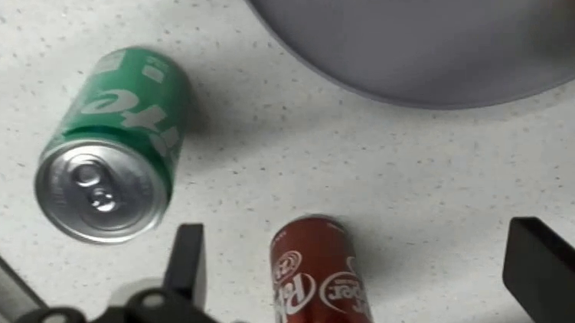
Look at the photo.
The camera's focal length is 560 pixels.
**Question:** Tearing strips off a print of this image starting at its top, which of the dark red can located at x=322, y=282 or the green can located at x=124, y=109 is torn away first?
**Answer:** The green can

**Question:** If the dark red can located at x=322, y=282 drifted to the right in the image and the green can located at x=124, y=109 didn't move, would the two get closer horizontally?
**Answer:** No

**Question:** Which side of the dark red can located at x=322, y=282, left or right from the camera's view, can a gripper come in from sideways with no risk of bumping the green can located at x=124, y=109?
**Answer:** Right

